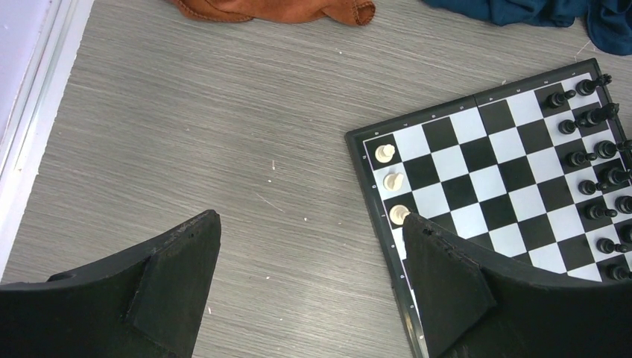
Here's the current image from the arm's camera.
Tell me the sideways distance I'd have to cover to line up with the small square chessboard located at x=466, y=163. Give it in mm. right by 159
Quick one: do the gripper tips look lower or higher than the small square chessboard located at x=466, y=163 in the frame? lower
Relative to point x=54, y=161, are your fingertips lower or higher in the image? lower
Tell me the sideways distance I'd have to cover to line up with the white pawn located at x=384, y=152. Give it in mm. right by 69
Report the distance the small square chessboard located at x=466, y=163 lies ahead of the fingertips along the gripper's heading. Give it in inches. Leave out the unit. 5.7
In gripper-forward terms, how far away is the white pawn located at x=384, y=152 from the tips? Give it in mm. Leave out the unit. 138
